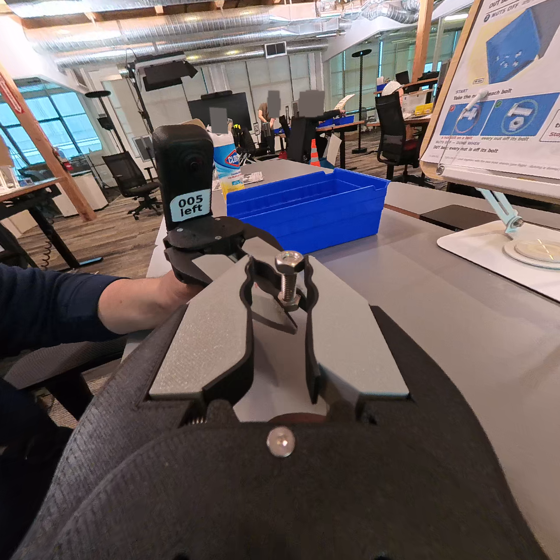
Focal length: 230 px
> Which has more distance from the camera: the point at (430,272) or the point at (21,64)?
point at (21,64)
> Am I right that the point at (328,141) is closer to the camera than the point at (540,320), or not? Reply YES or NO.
NO
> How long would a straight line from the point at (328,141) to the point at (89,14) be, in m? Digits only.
4.19
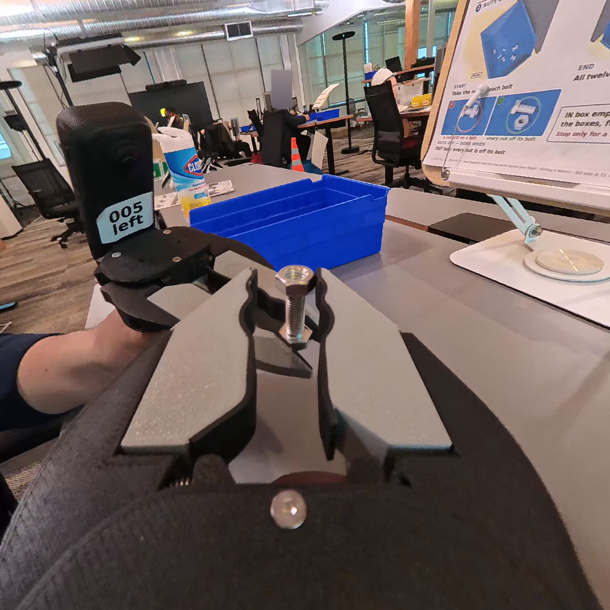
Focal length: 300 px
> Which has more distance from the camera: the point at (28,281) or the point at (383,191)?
point at (28,281)
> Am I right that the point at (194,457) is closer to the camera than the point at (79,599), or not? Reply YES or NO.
NO
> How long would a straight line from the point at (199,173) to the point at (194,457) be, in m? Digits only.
0.86
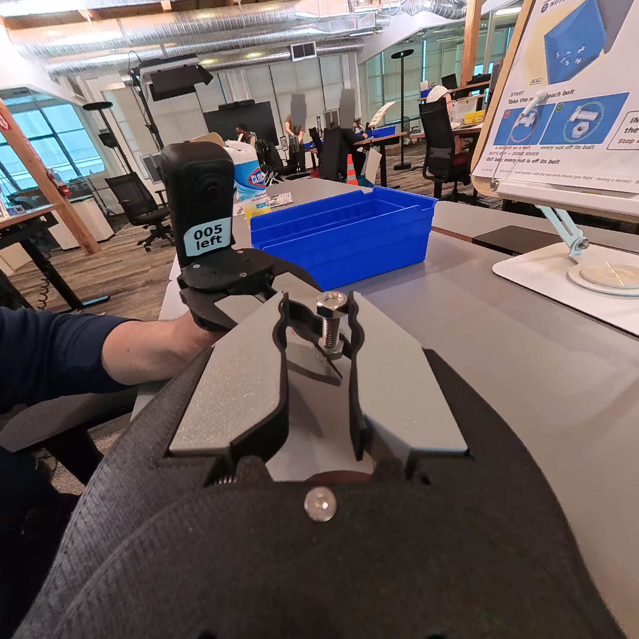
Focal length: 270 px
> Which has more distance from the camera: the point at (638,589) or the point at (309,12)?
point at (309,12)
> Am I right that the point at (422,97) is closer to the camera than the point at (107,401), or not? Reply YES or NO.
NO
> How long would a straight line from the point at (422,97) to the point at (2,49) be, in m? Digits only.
5.98
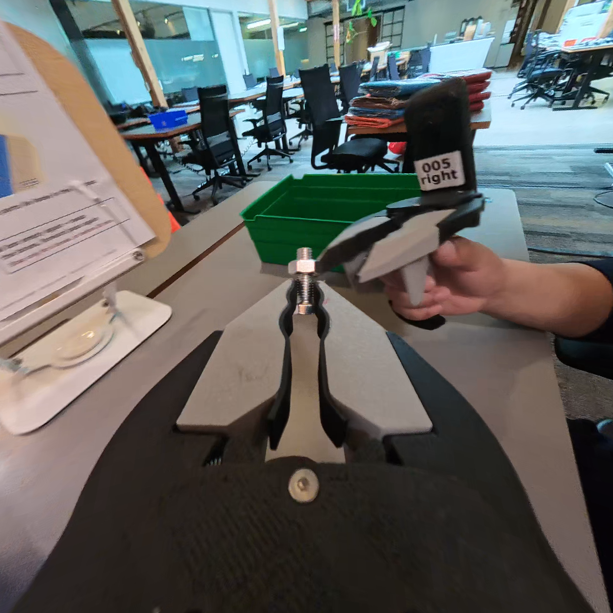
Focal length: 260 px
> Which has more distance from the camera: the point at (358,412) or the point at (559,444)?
point at (559,444)
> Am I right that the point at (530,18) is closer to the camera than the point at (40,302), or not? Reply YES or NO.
NO
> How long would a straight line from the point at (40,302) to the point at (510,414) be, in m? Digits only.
0.48
